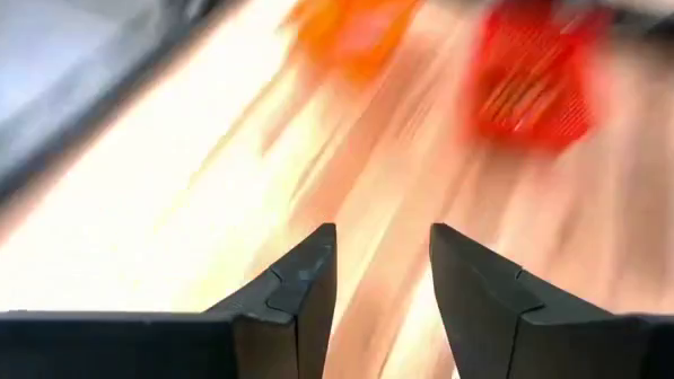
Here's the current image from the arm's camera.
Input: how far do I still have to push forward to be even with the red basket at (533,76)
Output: ~32.5 centimetres
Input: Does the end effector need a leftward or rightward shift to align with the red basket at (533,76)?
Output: right
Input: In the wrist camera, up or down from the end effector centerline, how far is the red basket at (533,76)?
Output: 2.5 centimetres up
